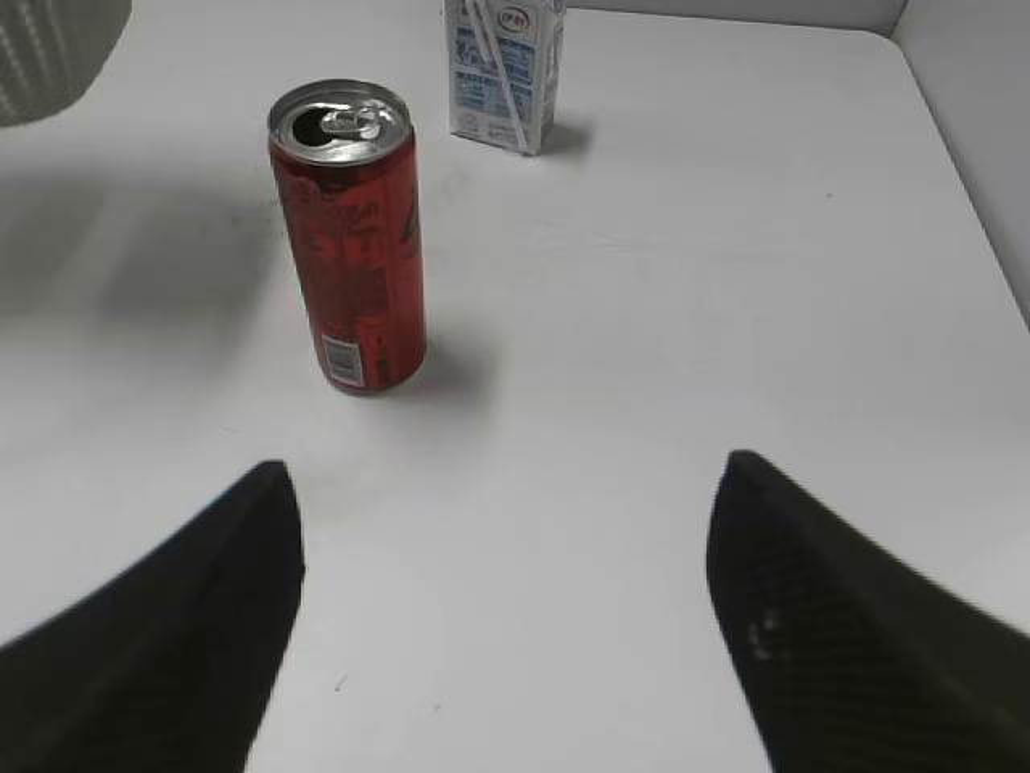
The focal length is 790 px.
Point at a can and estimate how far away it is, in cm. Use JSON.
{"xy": [341, 136], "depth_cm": 29.0}
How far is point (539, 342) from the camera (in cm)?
41.1
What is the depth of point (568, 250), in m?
0.455
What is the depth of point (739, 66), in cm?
58.3
